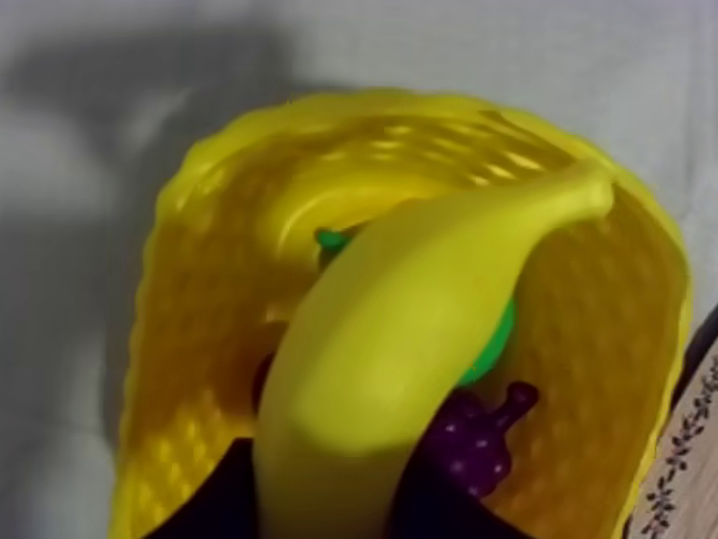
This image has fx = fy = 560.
Input: Could you tell me how far apart pixel (271, 251) and pixel (664, 49) really are? Roughly is fine.
Output: Just about 24 centimeters.
Input: How much deeper does pixel (311, 86) sit in the image than pixel (446, 149)? Roughly is fine.
Output: Roughly 6 centimeters.
Input: Is pixel (46, 288) further away from the camera than pixel (595, 402)? Return a boolean.
Output: True
Input: How much more distant than pixel (151, 406) is pixel (271, 251)? Roughly is fine.
Output: About 7 centimeters.
Input: How much distance separates the camera from pixel (664, 49)? Roughly is fine.
Output: Pixel (664, 49) sits about 26 centimeters away.
Input: How far is pixel (311, 86) from pixel (151, 406)? Roughly is fine.
Output: Just about 17 centimeters.
